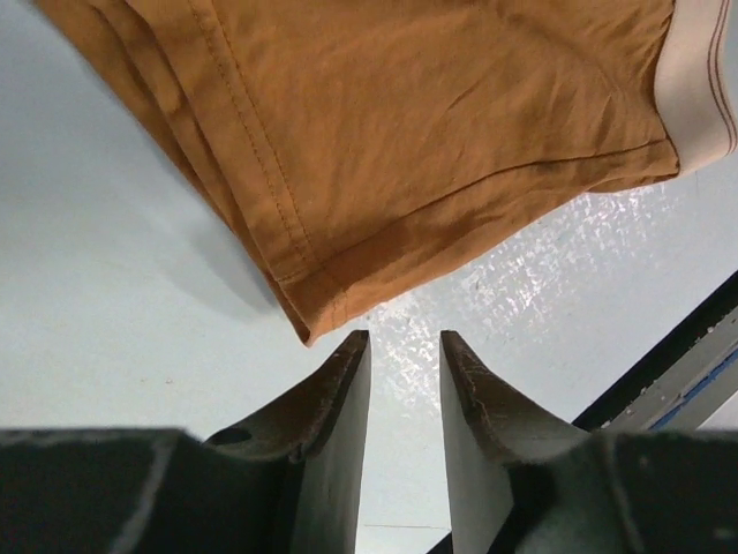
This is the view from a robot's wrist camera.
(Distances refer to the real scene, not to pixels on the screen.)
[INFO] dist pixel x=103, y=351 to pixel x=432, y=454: 17.4 cm
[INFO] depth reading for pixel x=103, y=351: 16.6 cm
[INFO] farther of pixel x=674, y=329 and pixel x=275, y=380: Pixel x=674, y=329
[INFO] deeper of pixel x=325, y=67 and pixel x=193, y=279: Pixel x=193, y=279
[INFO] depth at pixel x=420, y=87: 15.7 cm
